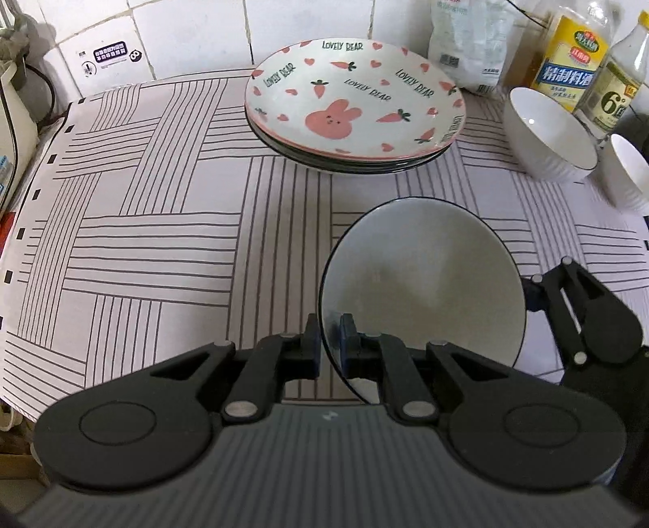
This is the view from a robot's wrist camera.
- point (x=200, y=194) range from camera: 0.253 m
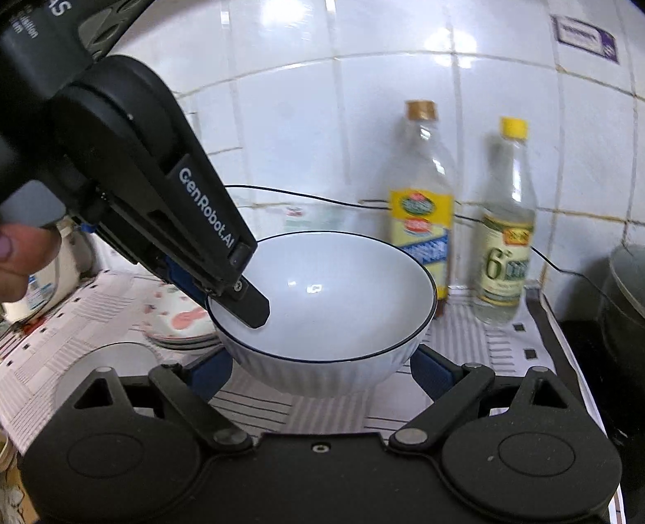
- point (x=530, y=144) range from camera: 0.319 m
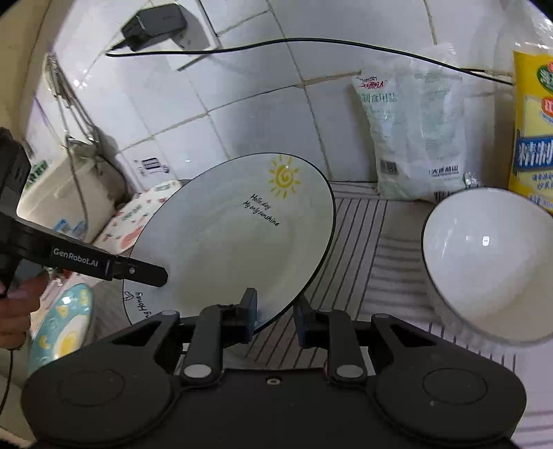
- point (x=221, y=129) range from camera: 0.335 m
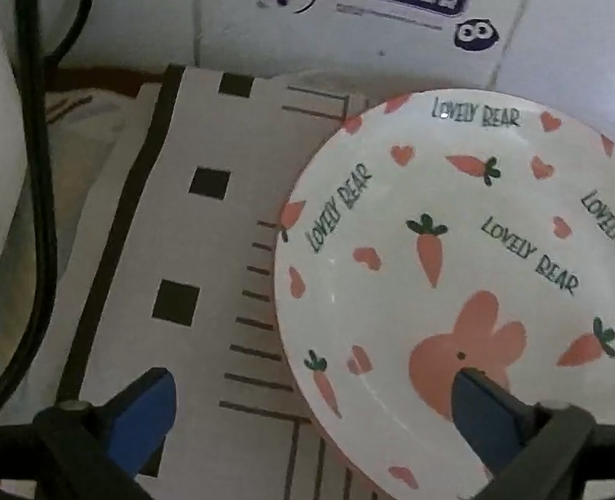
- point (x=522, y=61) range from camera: 0.244 m
